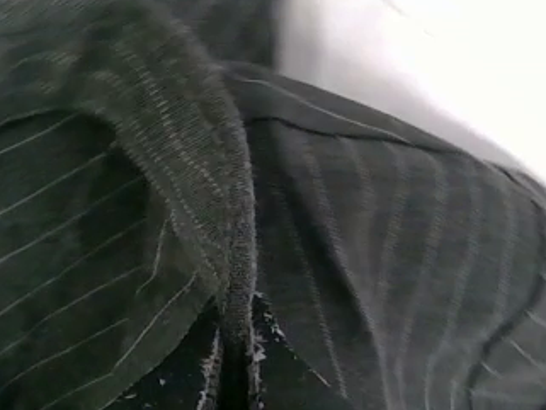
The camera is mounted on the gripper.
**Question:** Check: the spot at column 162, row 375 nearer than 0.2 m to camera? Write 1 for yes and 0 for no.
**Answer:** 1

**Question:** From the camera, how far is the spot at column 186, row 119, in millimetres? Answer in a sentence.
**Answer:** From where the picture was taken, the spot at column 186, row 119 is about 143 mm away.

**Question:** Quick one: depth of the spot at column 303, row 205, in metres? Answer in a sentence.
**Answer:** In this image, the depth of the spot at column 303, row 205 is roughly 0.196 m.

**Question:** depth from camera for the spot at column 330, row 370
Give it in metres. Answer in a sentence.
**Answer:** Along the camera's viewing axis, the spot at column 330, row 370 is 0.187 m out.

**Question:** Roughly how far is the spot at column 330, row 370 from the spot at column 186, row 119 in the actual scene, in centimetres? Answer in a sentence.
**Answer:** The actual distance between the spot at column 330, row 370 and the spot at column 186, row 119 is close to 8.5 cm.

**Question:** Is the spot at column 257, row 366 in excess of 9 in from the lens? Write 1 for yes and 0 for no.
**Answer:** 0

